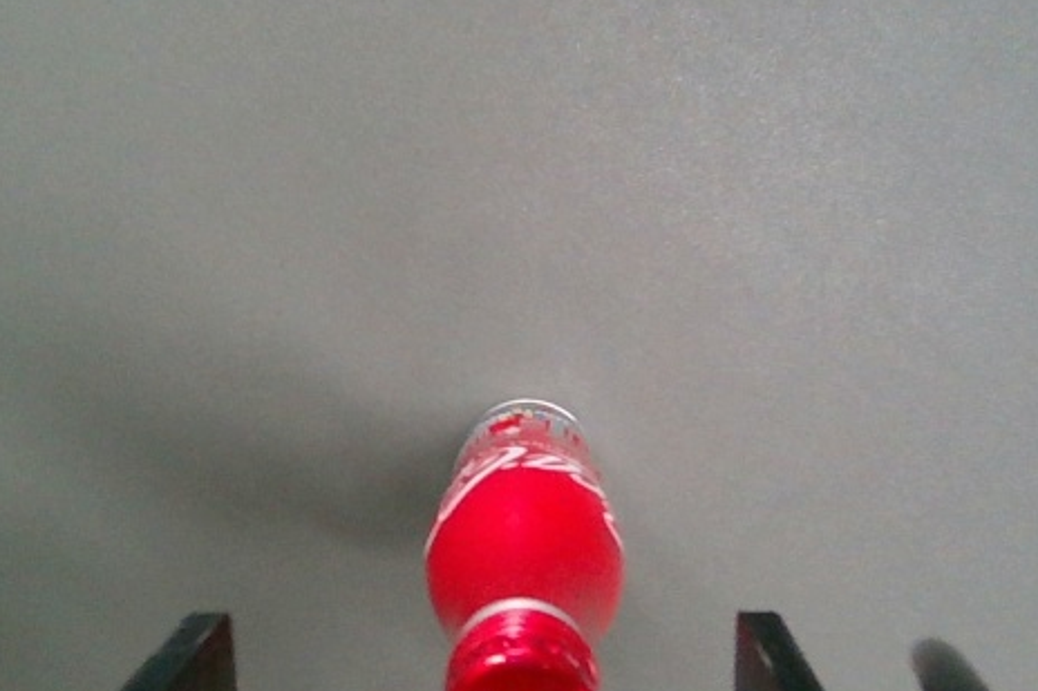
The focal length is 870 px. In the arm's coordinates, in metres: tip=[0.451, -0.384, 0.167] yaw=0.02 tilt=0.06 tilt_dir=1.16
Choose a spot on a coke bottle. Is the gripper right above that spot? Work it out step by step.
Coke bottle: at (506, 631)
Where the gripper would land: (475, 628)
Error right in the image ≈ 0.006 m
Error up in the image ≈ 0.007 m
Image right, in the arm's axes = (cos(yaw), sin(yaw)) = (cos(0.02), sin(0.02)) = (1.000, 0.020)
Image up, in the arm's axes = (-sin(yaw), cos(yaw)) = (-0.020, 1.000)
Move = error right · image right + error up · image up = 0.006 · (1.000, 0.020) + 0.007 · (-0.020, 1.000) = (0.006, 0.007) m
Goal = tip + move = (0.451, -0.384) + (0.006, 0.007) = (0.457, -0.377) m
Distance to move = √(0.006² + 0.007²) = 0.009 m
Lined up (within 0.02 m)? 0.009 < 0.02, so yes
